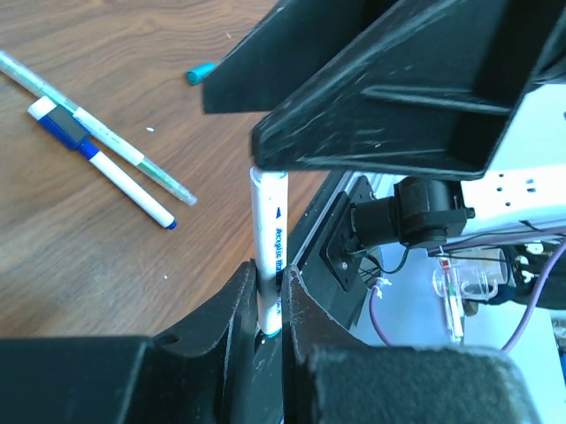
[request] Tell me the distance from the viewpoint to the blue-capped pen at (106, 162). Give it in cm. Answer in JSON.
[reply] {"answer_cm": 21.8}
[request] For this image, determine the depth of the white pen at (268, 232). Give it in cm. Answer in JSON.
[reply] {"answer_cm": 11.1}
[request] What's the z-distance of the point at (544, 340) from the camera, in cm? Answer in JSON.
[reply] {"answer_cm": 222.3}
